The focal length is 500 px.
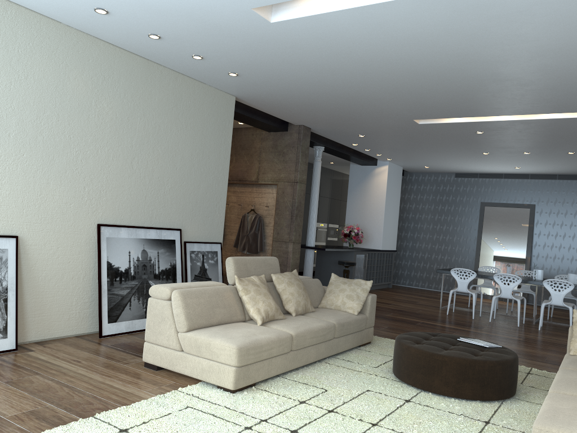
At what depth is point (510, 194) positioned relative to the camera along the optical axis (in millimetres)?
11830

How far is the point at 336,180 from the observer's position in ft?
46.9

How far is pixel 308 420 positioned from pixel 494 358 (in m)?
1.75

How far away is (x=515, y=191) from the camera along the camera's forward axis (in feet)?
38.6

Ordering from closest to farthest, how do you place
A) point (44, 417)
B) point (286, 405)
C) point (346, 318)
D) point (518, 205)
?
point (44, 417)
point (286, 405)
point (346, 318)
point (518, 205)

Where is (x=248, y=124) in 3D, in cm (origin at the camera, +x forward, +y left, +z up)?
(818, 65, 151)

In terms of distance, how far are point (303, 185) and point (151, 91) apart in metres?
3.48

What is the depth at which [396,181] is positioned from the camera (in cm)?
1208

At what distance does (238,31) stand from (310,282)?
2.81 meters

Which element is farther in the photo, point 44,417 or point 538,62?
point 538,62

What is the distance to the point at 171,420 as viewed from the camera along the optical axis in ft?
10.1

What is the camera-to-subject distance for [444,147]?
9.32m

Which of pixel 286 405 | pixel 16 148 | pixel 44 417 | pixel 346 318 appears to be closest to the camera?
pixel 44 417

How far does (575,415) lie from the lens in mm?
2716

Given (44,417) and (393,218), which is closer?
(44,417)

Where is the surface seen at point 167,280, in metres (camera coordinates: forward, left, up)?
(5.84, 1.42, -0.75)

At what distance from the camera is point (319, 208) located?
1360cm

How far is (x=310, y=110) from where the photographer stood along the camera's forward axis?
24.0 ft

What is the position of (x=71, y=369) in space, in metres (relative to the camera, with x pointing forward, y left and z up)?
(3.97, 1.73, -1.21)

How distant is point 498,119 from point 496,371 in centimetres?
411

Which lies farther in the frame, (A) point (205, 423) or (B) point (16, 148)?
(B) point (16, 148)

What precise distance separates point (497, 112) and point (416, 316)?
11.5 feet

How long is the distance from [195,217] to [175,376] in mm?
2683
